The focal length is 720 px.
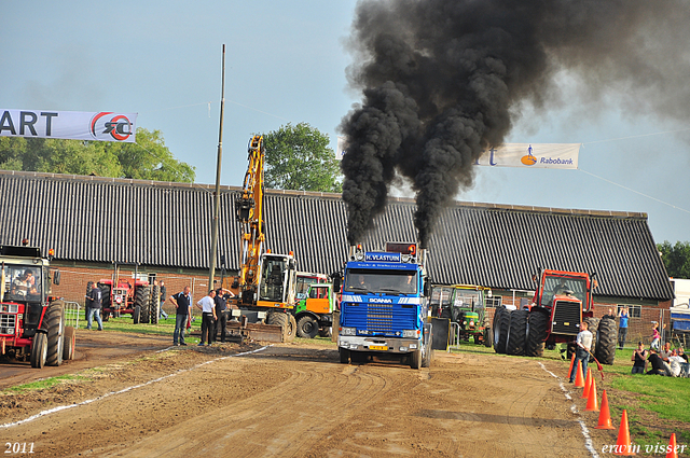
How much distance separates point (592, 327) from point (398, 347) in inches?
325

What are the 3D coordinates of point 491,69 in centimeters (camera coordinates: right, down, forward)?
(489, -534, 2414)

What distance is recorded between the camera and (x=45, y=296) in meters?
16.2

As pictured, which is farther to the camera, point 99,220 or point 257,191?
point 99,220

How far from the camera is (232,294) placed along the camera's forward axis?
27.4m

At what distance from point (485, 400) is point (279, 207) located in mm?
35709

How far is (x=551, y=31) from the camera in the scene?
2442 cm

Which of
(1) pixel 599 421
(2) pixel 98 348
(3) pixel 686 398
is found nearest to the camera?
(1) pixel 599 421

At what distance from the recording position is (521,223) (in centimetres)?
5028

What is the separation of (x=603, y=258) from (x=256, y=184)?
94.6 ft

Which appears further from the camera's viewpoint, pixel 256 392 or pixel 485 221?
pixel 485 221

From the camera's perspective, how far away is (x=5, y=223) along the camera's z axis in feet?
144

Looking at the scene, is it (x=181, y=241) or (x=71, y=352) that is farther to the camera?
(x=181, y=241)

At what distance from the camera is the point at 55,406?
11055 mm

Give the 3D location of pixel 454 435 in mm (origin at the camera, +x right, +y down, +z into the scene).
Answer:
(1573, 2975, 10359)

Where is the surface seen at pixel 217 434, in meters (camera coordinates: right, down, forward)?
(-1.69, 2.72, 9.51)

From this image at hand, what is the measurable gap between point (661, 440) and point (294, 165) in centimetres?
6186

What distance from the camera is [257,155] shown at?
2823cm

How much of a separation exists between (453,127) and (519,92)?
3303 mm

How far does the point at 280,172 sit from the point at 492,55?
48.3 meters

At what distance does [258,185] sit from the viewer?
28203 millimetres

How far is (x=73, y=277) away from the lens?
4081 centimetres

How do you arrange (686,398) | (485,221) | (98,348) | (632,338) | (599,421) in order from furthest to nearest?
(485,221)
(632,338)
(98,348)
(686,398)
(599,421)
